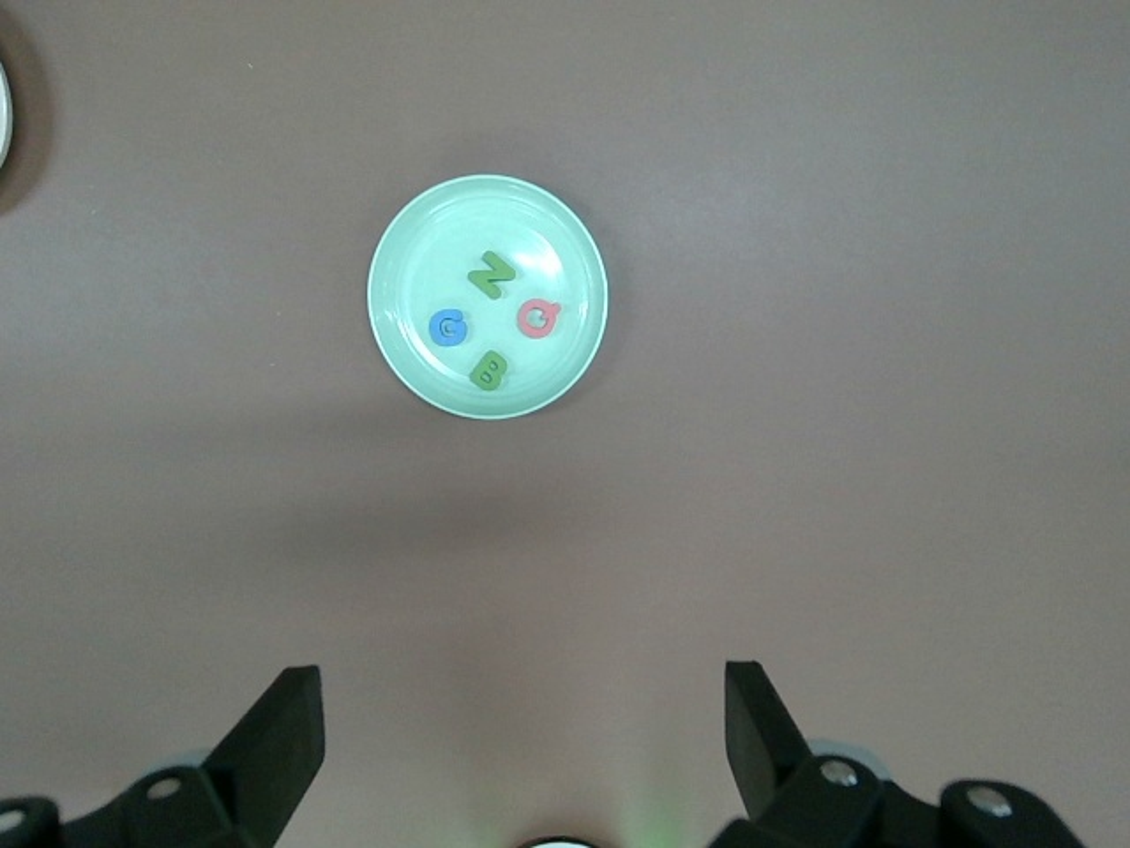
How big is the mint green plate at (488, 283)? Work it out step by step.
True size ≈ 19.8 cm
Opposite edges: (487, 175), (487, 417)
Size in pixels = 417 − 175 = 242 px
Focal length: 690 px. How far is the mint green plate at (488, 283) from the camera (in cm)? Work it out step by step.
Distance from the camera = focal length × true size ÷ size in pixels = 690 × 19.8 ÷ 242 = 56.5 cm
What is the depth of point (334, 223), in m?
0.577
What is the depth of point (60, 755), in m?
0.679
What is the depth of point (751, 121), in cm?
55.6
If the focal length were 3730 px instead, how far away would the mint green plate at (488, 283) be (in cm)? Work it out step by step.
Distance from the camera = focal length × true size ÷ size in pixels = 3730 × 19.8 ÷ 242 = 305.2 cm
